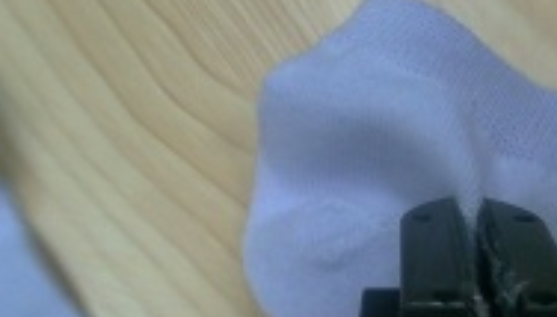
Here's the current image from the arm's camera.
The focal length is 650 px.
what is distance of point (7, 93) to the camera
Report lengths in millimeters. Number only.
158

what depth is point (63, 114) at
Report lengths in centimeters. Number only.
15.4

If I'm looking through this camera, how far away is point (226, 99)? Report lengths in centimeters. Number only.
15.0

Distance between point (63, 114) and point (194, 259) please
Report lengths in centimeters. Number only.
4.5

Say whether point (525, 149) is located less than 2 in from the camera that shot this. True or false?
false

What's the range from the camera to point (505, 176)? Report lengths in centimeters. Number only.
10.8

